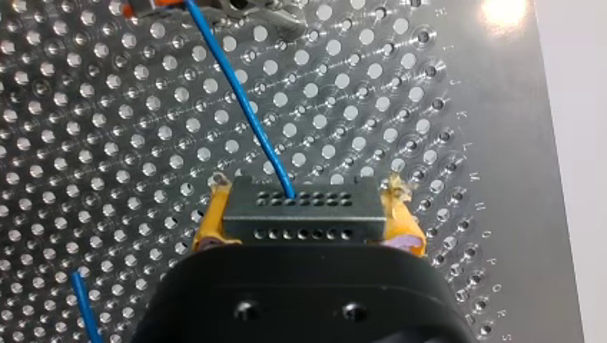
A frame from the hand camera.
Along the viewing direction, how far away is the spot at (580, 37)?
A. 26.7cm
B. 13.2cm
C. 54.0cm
A. 26.7cm
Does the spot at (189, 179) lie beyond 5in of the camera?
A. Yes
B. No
A. Yes
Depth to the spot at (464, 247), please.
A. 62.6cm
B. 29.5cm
B. 29.5cm
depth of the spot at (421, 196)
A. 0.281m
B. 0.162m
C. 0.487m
A. 0.281m
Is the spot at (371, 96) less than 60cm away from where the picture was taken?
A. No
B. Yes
B. Yes
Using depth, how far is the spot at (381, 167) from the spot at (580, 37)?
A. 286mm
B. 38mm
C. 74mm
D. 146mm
D. 146mm
